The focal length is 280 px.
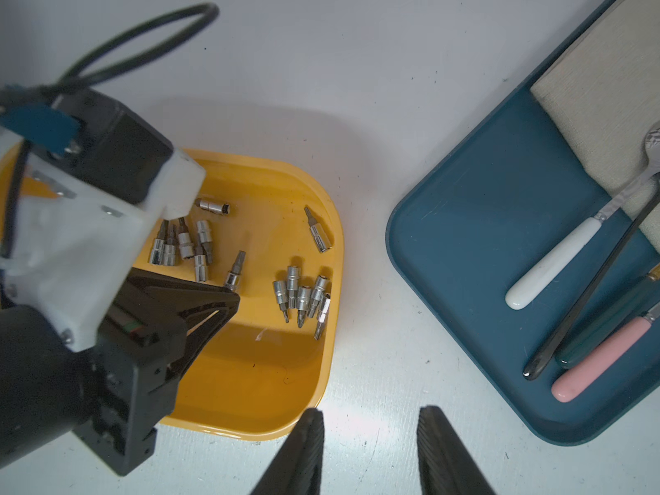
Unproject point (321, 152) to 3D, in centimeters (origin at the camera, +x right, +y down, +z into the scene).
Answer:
(-0.7, -7.5, 23.9)

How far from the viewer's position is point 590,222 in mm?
195

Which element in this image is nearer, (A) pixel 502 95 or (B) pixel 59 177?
(B) pixel 59 177

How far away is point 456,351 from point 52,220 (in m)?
0.258

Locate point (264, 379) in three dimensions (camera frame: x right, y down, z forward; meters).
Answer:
(-0.053, 0.101, 0.227)

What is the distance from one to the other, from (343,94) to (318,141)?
42 millimetres

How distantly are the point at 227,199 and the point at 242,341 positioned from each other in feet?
0.383

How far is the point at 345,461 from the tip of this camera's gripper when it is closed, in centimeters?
18.6

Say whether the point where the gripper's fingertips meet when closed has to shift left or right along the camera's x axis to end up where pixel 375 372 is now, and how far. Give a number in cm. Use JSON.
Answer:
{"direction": "right", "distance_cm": 3.0}

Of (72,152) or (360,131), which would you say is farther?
(360,131)

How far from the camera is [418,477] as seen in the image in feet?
0.745

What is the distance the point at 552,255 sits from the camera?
201 millimetres

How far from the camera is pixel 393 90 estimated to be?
0.232m

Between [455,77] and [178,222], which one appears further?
[178,222]

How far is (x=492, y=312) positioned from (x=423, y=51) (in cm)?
20.8

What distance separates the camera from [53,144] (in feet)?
0.359

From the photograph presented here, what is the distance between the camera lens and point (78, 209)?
0.376ft

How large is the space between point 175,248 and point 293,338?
127 mm

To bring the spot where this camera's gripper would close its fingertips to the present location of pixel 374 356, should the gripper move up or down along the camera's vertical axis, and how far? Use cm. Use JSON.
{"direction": "down", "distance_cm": 3.4}

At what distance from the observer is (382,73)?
23.3 centimetres

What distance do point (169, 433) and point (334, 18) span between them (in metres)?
0.372

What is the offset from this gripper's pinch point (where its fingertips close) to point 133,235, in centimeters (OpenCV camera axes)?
(-9.3, -5.8, 2.8)

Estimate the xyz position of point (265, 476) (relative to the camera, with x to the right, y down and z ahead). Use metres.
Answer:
(-0.014, 0.048, 0.061)

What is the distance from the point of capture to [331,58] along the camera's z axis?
0.239 meters

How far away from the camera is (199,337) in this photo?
18.1 cm
